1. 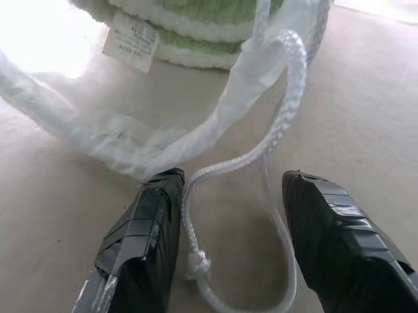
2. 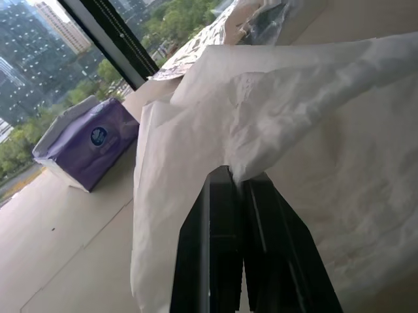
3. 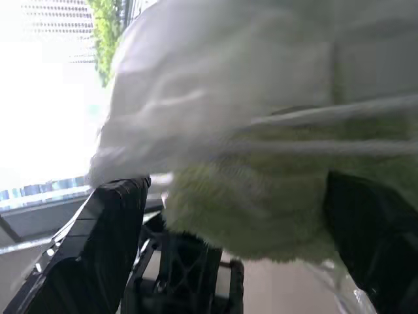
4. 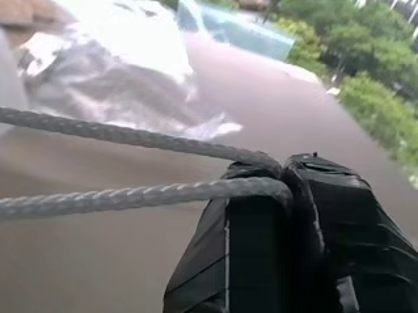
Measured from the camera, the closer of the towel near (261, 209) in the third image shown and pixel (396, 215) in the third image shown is pixel (396, 215) in the third image shown.
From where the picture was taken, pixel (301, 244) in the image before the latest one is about 3.7 inches away.
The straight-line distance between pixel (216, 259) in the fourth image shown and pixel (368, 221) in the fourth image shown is 0.9 inches.
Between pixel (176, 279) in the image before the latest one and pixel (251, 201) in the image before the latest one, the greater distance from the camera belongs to pixel (176, 279) in the image before the latest one.
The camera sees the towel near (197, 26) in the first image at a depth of 4.7 inches.
